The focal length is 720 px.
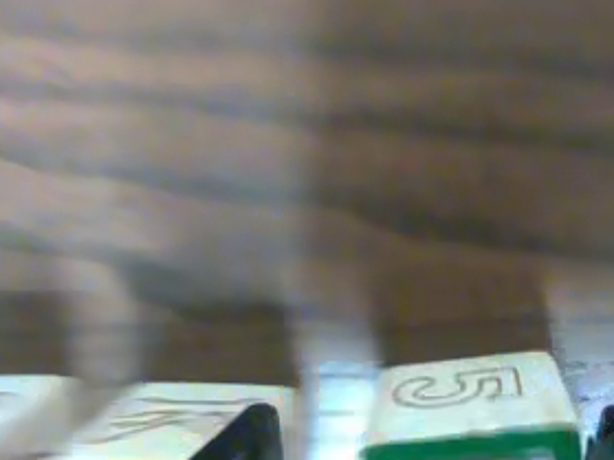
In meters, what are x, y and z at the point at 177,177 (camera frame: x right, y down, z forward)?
(-0.020, -0.009, 0.120)

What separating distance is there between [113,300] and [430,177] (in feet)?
0.185

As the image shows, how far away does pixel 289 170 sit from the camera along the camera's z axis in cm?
11.6

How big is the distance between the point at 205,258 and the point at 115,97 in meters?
0.029

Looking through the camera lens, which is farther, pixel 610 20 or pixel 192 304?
pixel 192 304

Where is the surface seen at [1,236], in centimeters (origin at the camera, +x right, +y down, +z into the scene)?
(-5.0, 0.1, 12.8)

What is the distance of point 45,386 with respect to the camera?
12.7 cm

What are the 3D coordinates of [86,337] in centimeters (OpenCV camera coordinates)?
(-3.6, 1.8, 12.8)

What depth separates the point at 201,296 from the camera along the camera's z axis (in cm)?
12.3

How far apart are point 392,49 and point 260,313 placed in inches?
1.88

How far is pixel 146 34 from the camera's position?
0.117m

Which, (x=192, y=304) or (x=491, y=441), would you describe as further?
(x=192, y=304)

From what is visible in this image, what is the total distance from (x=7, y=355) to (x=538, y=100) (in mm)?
98

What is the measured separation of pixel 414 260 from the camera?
114 millimetres

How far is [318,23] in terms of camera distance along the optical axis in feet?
0.366

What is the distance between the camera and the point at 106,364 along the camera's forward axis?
0.128 m

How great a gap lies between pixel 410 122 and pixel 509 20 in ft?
0.072

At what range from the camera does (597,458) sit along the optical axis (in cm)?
8.7

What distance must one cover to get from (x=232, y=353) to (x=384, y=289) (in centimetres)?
2.8

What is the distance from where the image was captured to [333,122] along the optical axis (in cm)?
11.4
